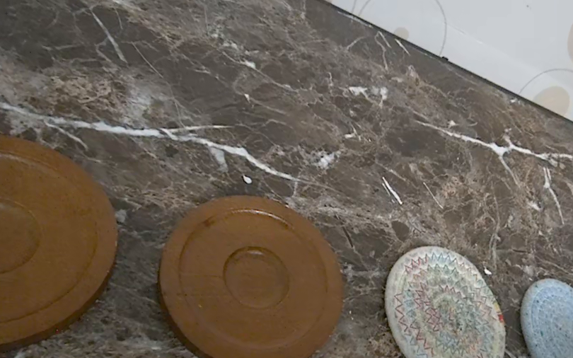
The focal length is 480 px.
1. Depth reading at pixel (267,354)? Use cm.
26.9 centimetres.
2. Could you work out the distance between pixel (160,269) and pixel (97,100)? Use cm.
12.1 centimetres.
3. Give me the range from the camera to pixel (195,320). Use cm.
26.9 centimetres.
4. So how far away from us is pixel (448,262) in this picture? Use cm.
35.3 centimetres.
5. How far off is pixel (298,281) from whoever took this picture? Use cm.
30.2 centimetres.
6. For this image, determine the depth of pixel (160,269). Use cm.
28.0 centimetres.
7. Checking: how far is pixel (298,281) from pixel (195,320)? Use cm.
6.7 centimetres.
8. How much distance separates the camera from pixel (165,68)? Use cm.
37.8 centimetres.
